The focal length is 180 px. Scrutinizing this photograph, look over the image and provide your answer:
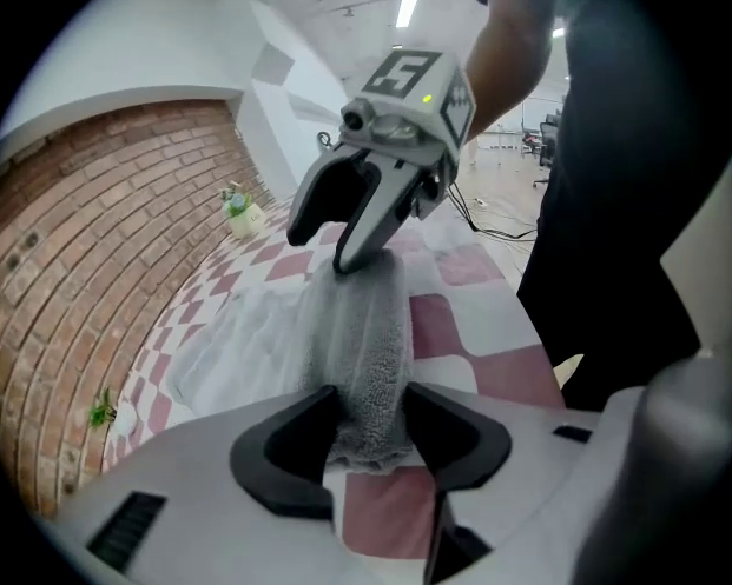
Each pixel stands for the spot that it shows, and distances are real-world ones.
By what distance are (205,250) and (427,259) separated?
31.70 inches

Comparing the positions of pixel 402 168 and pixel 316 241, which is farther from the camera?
pixel 316 241

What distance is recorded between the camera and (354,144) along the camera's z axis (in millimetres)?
132

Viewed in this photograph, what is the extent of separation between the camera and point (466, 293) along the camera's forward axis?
6.20 inches

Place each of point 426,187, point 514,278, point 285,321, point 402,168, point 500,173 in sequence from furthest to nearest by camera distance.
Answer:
point 500,173, point 514,278, point 285,321, point 426,187, point 402,168

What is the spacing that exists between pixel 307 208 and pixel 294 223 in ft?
0.058

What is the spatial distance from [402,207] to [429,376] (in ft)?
0.422

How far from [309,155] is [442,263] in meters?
1.448

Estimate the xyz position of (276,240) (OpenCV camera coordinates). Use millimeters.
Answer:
(-214, -125, 391)

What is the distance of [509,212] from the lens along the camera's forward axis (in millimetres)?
1520

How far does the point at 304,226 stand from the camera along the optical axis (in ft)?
0.475

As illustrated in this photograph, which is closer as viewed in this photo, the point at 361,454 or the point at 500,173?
the point at 361,454

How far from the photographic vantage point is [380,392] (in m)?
0.091

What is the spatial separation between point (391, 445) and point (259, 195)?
122.9 cm

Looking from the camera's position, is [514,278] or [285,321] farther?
[514,278]

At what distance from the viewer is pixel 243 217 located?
0.483m

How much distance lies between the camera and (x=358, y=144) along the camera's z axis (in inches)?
5.10

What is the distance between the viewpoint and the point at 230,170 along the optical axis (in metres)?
0.670

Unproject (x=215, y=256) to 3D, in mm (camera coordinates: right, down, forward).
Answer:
(-543, -134, 522)

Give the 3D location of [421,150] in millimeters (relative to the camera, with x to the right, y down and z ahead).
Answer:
(41, -107, 108)

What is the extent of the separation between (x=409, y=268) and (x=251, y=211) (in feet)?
1.900

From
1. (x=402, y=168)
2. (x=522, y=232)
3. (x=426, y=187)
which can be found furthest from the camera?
(x=522, y=232)

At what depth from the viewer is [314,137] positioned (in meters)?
1.692
